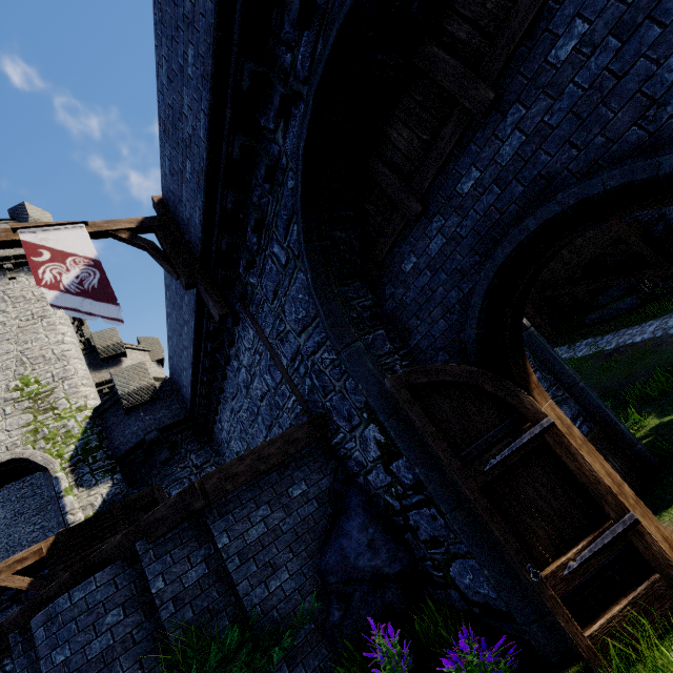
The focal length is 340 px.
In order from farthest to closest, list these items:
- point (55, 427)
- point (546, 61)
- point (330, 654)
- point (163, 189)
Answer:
point (55, 427) > point (163, 189) > point (330, 654) > point (546, 61)

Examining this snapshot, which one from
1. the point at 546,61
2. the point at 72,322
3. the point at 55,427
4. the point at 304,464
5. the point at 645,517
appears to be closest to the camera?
the point at 546,61

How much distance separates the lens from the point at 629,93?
9.16 feet

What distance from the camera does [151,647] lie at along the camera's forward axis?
15.8 ft

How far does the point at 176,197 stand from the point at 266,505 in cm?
698

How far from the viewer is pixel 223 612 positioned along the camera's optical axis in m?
5.00

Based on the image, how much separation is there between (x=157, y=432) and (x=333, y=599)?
37.3ft

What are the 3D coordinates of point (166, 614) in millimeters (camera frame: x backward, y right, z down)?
(-4770, -2407, 3942)

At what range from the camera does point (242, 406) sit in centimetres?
1027

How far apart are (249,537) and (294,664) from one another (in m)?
1.73

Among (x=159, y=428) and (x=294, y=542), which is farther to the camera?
(x=159, y=428)

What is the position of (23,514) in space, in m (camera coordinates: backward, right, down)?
(-25.28, -23.50, 13.39)

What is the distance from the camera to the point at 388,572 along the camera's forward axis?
5.29 m

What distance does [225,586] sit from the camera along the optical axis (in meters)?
5.17

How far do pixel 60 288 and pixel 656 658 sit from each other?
936cm

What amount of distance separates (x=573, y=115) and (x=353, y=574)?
6504mm

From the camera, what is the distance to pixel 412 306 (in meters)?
5.25

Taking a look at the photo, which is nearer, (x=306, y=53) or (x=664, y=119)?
(x=664, y=119)

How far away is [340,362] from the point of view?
18.1 ft

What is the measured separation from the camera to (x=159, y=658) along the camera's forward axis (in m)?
4.76

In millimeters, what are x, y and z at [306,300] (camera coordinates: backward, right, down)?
(-5754, -512, -620)

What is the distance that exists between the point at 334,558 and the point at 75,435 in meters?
13.9

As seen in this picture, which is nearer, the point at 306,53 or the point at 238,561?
the point at 306,53
